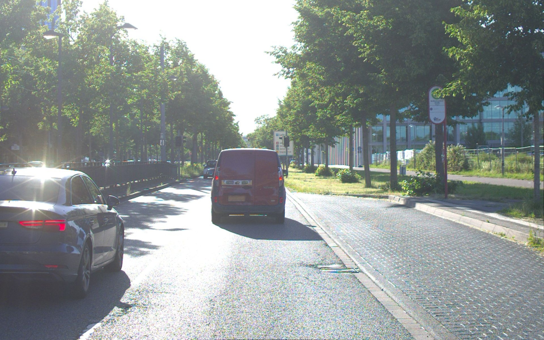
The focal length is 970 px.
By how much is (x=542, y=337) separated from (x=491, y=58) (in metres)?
13.8

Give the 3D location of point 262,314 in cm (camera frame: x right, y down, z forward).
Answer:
(-7, 146, 960)

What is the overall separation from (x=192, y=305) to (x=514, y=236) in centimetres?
892

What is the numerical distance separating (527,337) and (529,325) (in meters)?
0.62

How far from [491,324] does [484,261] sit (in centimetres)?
533

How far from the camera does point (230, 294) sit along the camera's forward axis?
11190 mm

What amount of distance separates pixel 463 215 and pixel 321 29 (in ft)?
64.6

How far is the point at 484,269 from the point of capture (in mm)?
13069

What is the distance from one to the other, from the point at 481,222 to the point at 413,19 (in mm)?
11413

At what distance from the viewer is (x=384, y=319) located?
9.45 metres

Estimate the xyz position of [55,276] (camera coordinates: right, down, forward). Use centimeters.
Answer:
(-204, 104, 922)

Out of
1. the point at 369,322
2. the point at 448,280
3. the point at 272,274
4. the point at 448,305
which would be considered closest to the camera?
the point at 369,322

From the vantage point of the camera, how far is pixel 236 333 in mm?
8544

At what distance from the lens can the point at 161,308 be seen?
32.6 feet

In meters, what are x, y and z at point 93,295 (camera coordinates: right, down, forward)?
(-1.97, 1.43, 10.81)

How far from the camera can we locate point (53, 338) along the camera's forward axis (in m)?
8.24

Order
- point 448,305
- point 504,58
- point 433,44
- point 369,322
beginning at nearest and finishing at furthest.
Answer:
point 369,322
point 448,305
point 504,58
point 433,44

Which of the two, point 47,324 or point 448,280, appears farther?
point 448,280

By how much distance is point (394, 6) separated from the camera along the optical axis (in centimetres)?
3002

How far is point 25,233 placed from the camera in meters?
9.22

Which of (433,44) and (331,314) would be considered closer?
(331,314)

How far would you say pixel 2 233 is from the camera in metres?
9.00
